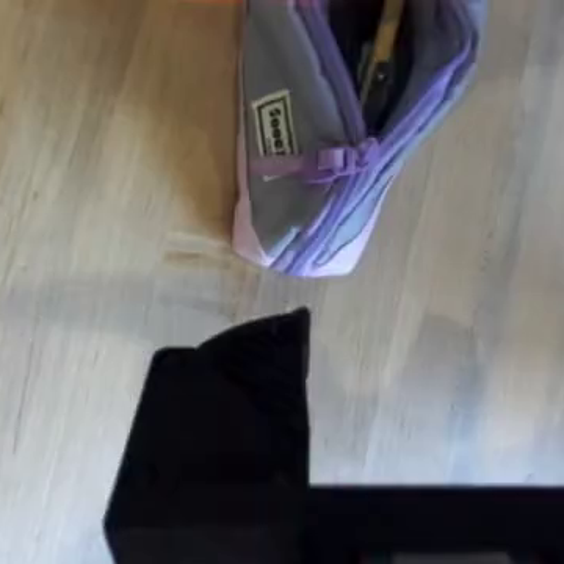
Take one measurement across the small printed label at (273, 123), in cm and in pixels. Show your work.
Physical size: about 2.9 cm
Endpoints: (270, 95), (278, 155)
Size in pixels = sqrt((278 - 270)^2 + (155 - 95)^2) = 61 px
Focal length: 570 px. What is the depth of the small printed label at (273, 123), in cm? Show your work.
Depth = focal length * physical size / size in pixels = 570 * 2.9 / 61 = 27.1 cm
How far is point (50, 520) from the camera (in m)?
0.298
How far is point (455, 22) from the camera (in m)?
0.259
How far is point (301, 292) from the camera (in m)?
0.329
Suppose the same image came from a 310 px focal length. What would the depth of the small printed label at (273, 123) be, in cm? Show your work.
Depth = focal length * physical size / size in pixels = 310 * 2.9 / 61 = 14.7 cm
